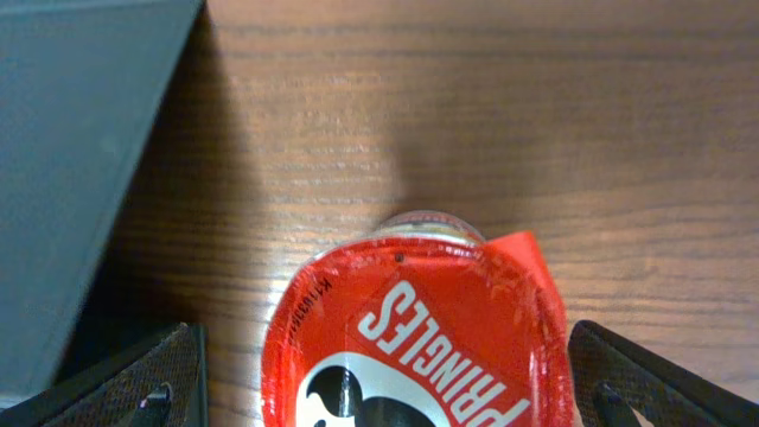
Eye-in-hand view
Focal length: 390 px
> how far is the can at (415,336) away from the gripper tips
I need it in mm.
21 millimetres.
